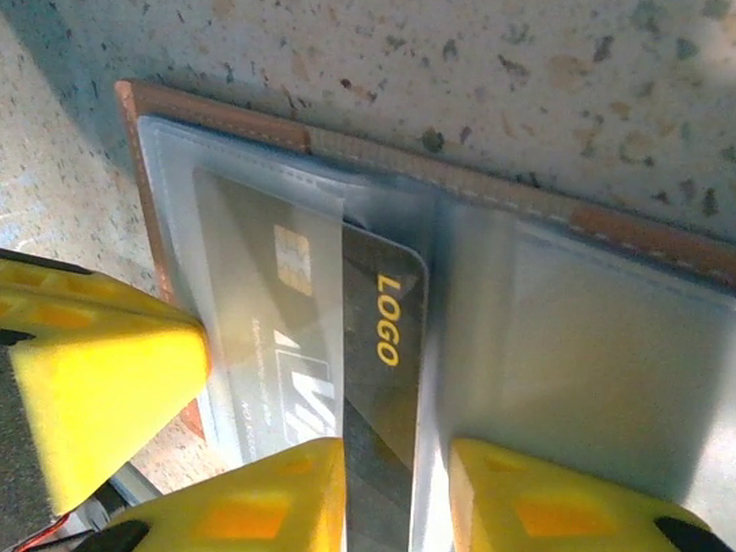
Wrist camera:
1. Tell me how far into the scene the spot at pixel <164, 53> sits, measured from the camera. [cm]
11 centimeters, roughly.
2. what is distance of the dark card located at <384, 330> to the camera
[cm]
8 centimeters or so.
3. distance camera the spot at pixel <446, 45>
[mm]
The spot at pixel <446, 45> sits about 66 millimeters away.
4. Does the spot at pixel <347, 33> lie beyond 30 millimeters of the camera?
Yes.
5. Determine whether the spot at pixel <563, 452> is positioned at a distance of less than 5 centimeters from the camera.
No.
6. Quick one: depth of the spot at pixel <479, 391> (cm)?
Roughly 8 centimeters from the viewpoint.
